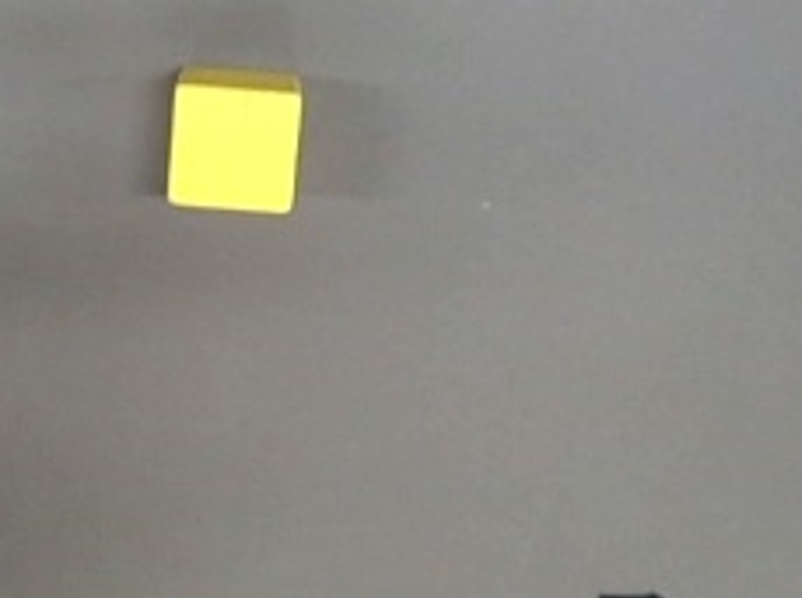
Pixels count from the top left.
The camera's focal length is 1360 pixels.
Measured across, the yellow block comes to 50 mm.
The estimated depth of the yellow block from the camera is 534 mm.
